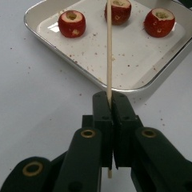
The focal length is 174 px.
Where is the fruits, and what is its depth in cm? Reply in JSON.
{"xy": [71, 23], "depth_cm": 17.3}
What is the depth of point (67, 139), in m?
0.133
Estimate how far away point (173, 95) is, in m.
0.157
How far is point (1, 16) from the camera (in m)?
0.208
